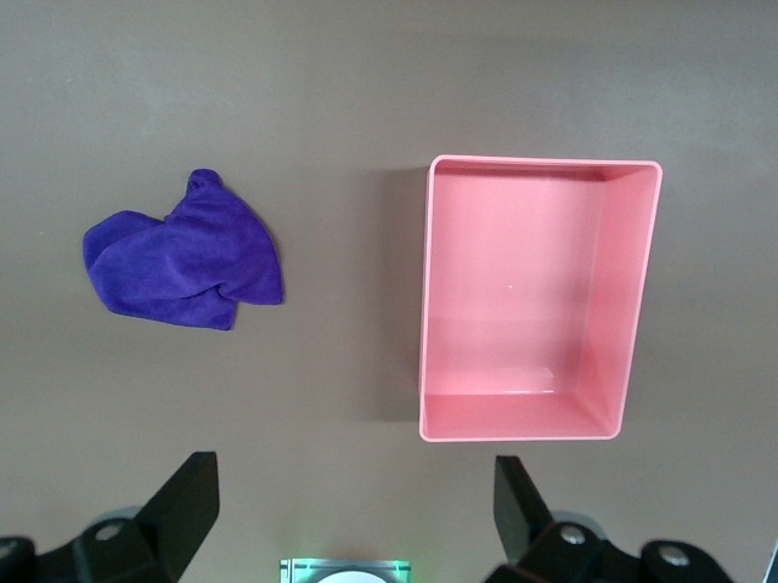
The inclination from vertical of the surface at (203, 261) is 86 deg.
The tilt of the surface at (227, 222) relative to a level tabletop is 26 deg.
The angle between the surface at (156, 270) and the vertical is 71 deg.
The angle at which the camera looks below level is 75 deg.
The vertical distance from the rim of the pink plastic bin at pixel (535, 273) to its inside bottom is 9.2 centimetres.
